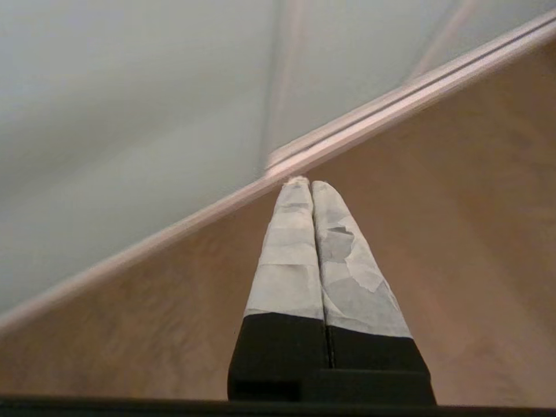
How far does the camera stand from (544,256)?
3.259 feet

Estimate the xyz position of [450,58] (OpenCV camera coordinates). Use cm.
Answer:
(39.7, -34.5, 85.5)

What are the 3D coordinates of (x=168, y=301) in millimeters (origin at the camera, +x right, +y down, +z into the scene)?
(-254, 216, 853)

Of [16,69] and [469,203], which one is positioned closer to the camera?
[16,69]

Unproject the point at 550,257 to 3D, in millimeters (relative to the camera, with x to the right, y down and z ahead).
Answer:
(733, 132, 993)

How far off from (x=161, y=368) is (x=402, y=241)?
0.669 metres

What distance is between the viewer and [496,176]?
1.075 m

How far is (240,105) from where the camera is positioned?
0.500m

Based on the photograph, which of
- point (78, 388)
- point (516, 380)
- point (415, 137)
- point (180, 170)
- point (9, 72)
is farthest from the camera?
point (415, 137)

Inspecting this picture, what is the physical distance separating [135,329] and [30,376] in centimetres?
22.7

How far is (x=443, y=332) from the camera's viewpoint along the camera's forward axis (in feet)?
3.005

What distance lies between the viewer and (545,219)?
103.5cm

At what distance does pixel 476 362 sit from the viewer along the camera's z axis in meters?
0.896

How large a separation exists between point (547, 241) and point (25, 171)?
3.894 ft

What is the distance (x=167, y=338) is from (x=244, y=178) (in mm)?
407

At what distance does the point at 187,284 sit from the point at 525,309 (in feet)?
2.789

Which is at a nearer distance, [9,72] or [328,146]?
[9,72]

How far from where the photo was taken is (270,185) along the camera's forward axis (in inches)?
33.94

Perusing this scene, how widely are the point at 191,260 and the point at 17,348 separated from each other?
407 mm

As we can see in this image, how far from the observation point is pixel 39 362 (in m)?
0.778

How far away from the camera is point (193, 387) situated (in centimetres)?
80.1

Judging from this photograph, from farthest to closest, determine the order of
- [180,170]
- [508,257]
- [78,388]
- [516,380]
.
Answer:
[508,257] → [516,380] → [78,388] → [180,170]

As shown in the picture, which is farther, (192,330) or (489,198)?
(489,198)
